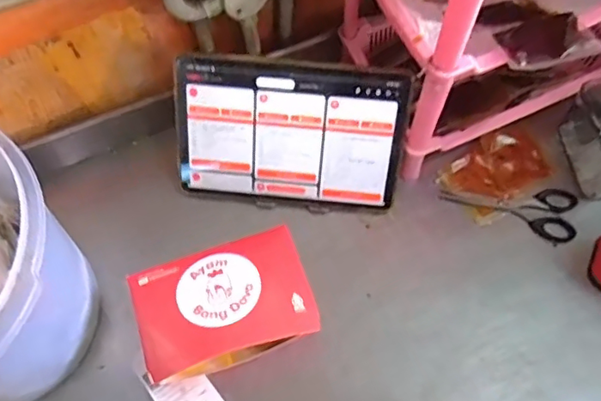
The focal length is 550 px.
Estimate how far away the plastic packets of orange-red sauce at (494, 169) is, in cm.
67.3
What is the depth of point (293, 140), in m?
0.619
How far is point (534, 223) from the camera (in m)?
0.655
